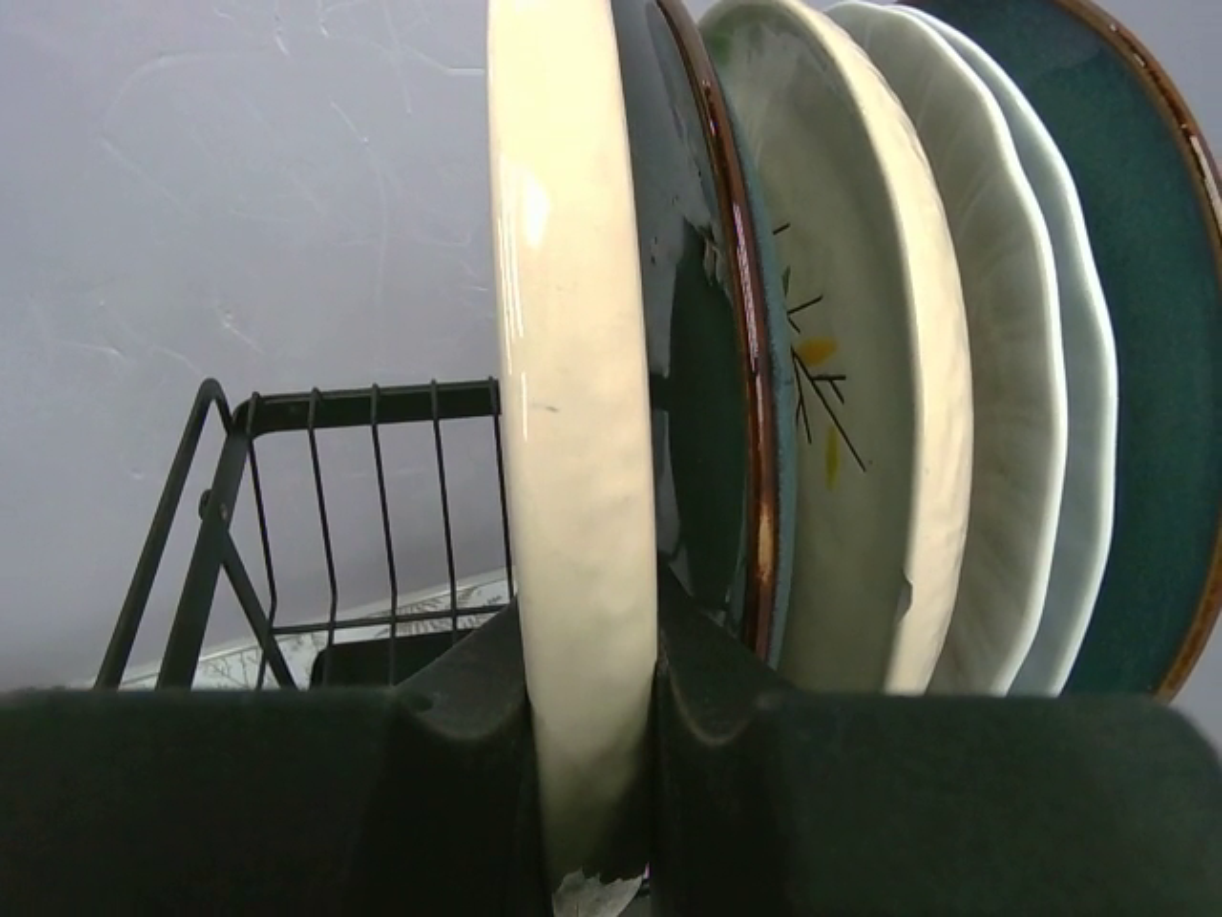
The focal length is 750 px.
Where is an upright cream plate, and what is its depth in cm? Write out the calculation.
Pixel: (573, 383)
Endpoints: (505, 439), (650, 431)
Size in the image = √((650 − 505)² + (439 − 431)²) = 145 px
Actual size ≈ 1.5 cm
Depth = focal length × actual size ÷ size in the image = 750 × 1.5 ÷ 145 = 7.8 cm
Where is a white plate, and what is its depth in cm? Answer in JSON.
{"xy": [1012, 383], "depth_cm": 11.9}
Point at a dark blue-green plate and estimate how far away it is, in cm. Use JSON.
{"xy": [1146, 344], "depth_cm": 12.5}
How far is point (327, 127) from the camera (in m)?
0.36
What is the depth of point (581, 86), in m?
0.08
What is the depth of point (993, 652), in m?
0.13
